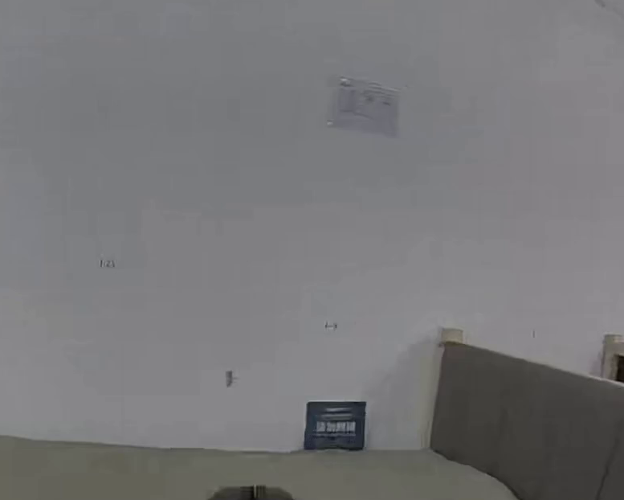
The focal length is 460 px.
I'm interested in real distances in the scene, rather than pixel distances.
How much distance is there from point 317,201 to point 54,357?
0.813 meters

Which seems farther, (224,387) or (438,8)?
(438,8)

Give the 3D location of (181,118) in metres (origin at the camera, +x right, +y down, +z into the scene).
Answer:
(-0.336, -0.354, 1.149)

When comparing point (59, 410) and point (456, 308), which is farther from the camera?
point (456, 308)

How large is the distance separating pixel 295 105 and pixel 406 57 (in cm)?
40.8

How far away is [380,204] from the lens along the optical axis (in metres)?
1.285

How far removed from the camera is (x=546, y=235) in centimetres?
145.6

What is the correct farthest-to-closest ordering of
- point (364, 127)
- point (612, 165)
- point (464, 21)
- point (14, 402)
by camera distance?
point (612, 165)
point (464, 21)
point (364, 127)
point (14, 402)

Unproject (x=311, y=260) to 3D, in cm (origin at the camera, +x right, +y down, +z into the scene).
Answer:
(-0.2, 2.6, 122.2)

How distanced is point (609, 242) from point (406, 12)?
1.119m

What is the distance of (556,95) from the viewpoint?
4.950 feet

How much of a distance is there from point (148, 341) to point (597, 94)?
6.142 ft

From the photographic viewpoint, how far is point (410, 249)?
1.304 metres

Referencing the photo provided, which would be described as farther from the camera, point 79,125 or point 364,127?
point 364,127

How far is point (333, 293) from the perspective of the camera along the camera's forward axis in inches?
48.56

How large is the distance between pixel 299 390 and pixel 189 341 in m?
0.326

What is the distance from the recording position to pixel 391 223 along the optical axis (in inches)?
50.86

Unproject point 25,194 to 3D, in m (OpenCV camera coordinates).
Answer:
(-0.736, -0.159, 1.025)

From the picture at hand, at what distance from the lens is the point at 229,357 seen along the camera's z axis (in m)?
1.147

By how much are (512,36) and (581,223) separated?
2.332 ft

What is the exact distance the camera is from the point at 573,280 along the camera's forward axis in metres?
1.487

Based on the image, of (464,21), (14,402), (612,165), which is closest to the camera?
(14,402)

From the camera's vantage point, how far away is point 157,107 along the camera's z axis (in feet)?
3.715
